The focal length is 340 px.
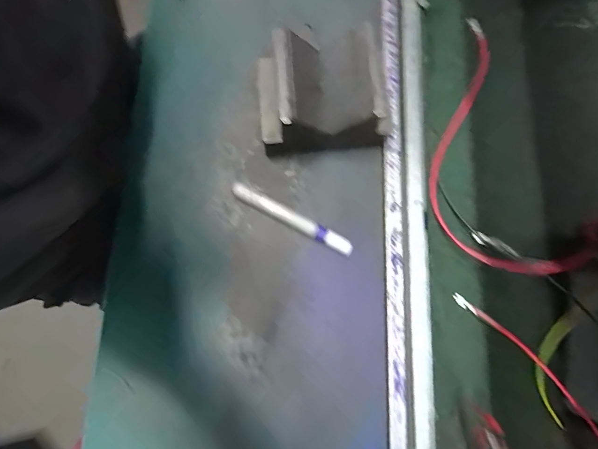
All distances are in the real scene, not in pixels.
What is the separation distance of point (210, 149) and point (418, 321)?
30.0 cm

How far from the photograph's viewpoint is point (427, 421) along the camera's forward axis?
0.345m

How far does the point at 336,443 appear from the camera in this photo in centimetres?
34.3

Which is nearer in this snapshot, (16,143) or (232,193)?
(16,143)

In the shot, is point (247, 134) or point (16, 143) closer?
point (16, 143)

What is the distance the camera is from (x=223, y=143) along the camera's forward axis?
1.316 ft

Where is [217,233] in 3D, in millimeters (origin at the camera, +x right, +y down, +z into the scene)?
(-93, 10, 388)

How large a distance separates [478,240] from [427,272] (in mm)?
64

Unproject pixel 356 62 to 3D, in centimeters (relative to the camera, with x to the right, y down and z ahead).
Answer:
(5.7, -16.3, 34.9)

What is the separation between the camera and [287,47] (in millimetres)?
345

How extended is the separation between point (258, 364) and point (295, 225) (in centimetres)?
15.1

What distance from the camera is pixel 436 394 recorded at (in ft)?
1.158

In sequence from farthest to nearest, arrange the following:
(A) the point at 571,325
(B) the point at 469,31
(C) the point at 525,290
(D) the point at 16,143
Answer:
(B) the point at 469,31
(C) the point at 525,290
(A) the point at 571,325
(D) the point at 16,143

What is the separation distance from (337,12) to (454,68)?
0.161 m

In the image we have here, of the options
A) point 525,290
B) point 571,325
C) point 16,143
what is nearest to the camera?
point 16,143

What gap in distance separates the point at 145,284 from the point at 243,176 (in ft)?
0.530

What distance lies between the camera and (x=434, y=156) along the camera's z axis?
401 mm

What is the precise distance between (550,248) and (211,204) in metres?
0.380

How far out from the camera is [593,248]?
12.85 inches

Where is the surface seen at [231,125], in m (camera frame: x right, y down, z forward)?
(-0.080, -0.117, 0.405)

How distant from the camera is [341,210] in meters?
0.395

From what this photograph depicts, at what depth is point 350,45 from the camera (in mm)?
360
